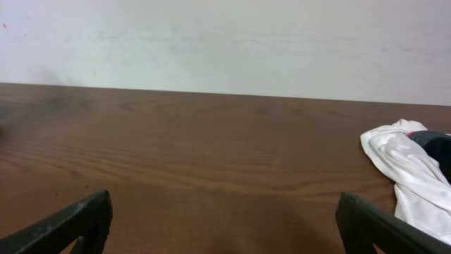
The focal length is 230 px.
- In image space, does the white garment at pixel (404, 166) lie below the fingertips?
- no
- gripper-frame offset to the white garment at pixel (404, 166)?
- 10.2 in to the right; 4.6 in down; 8.0 in forward
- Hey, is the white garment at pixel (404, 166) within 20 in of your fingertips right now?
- yes
